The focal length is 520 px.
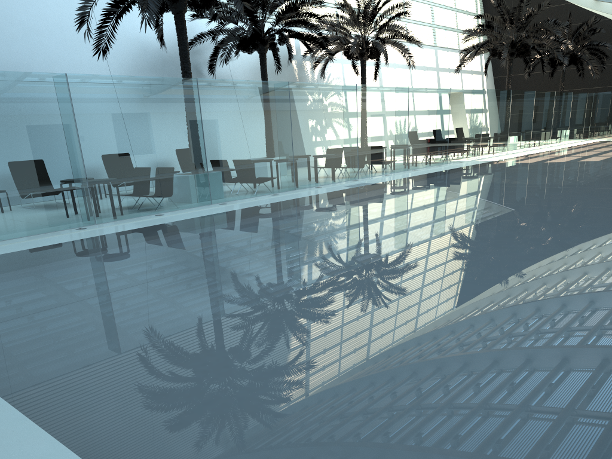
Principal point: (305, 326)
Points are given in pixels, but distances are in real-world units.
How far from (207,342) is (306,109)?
1124 cm

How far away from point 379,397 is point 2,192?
8.35 metres

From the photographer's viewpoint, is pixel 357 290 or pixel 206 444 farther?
pixel 357 290

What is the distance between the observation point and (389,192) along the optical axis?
41.4ft

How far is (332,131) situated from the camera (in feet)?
47.9

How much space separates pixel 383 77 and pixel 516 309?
84.8ft

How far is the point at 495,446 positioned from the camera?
2.58m

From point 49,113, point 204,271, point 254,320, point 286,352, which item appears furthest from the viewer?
point 49,113

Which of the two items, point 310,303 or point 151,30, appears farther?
point 151,30

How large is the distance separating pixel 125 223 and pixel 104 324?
605 centimetres

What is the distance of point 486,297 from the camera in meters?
4.75

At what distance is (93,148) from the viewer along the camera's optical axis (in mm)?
9739

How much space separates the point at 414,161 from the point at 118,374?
16438 millimetres

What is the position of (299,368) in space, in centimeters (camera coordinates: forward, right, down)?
(355, -5, 29)

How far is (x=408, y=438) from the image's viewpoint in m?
2.68

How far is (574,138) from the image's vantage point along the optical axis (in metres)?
30.3

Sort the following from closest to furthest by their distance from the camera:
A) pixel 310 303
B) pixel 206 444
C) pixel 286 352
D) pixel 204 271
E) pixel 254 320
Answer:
pixel 206 444
pixel 286 352
pixel 254 320
pixel 310 303
pixel 204 271

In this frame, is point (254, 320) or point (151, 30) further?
point (151, 30)

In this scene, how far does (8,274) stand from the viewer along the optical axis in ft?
21.9

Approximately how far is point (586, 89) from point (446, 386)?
1464 inches

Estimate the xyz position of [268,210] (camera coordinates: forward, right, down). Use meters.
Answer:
(10.97, -0.80, -2.45)

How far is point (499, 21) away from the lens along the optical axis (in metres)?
23.9

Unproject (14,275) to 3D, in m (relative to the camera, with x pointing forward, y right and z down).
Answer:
(6.61, -3.69, -0.64)
